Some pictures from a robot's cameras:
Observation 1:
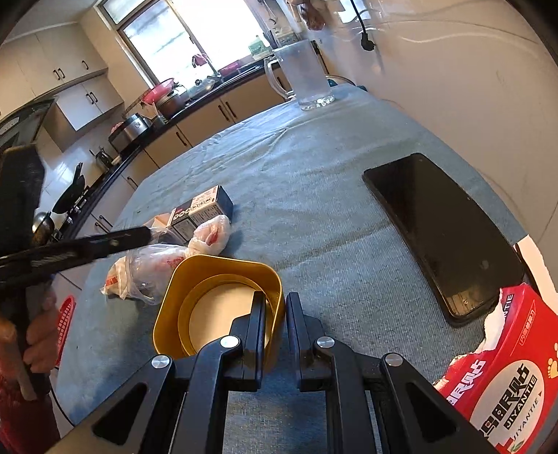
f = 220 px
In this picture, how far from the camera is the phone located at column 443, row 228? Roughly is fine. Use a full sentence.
Along the camera's viewing axis, the phone located at column 443, row 228 is 0.13 metres out.
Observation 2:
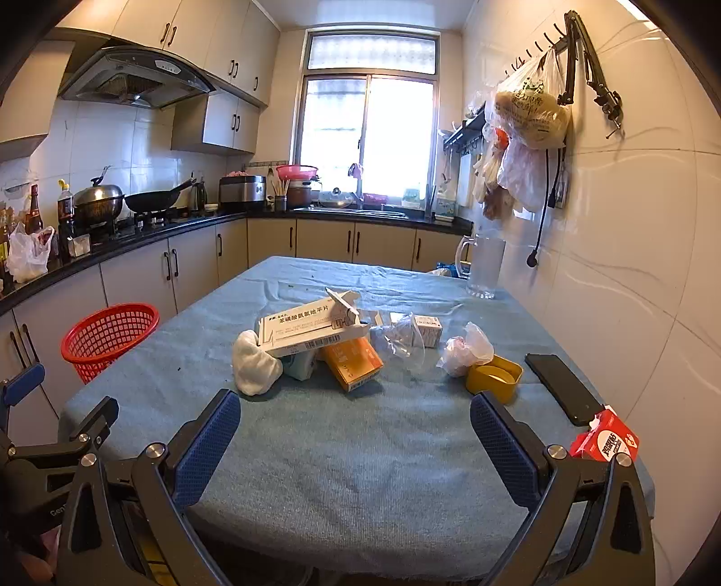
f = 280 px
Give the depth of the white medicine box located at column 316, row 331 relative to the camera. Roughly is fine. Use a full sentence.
Seen from the camera, the white medicine box located at column 316, row 331 lies at a depth of 0.28 metres.
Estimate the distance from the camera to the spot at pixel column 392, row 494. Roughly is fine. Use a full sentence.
The camera sees the spot at pixel column 392, row 494 at a depth of 0.18 metres.
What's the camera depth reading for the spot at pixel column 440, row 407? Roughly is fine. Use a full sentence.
From the look of it, the spot at pixel column 440, row 407 is 0.28 metres from the camera.
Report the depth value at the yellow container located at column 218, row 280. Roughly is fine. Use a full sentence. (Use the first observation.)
Along the camera's viewing axis, the yellow container located at column 218, row 280 is 0.13 metres out.
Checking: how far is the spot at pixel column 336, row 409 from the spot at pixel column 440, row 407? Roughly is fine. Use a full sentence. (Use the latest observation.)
Between the spot at pixel column 336, row 409 and the spot at pixel column 440, row 407, the distance is 0.11 metres.
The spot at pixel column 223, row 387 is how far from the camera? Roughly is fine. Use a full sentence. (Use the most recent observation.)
The photo places the spot at pixel column 223, row 387 at a depth of 0.27 metres.
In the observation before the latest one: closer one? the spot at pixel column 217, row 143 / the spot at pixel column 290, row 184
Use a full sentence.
Out of the spot at pixel column 217, row 143 and the spot at pixel column 290, row 184, closest to the camera is the spot at pixel column 290, row 184.
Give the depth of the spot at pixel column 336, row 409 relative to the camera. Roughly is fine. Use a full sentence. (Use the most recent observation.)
The estimated depth of the spot at pixel column 336, row 409 from the camera is 0.27 metres.
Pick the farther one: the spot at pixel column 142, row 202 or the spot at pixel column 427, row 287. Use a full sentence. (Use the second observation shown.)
Of the spot at pixel column 142, row 202 and the spot at pixel column 427, row 287, the camera is farther from the spot at pixel column 142, row 202.
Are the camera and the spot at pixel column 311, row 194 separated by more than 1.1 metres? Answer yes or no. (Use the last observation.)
yes
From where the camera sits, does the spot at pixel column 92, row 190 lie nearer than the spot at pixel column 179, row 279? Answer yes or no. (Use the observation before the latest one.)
no
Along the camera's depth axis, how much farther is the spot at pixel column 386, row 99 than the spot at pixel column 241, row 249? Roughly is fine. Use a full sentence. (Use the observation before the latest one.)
Relative to the spot at pixel column 241, row 249, the spot at pixel column 386, row 99 is further back by 0.35 metres.
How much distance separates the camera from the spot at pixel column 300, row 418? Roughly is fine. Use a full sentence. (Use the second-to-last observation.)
The spot at pixel column 300, row 418 appears at a camera distance of 0.10 metres.
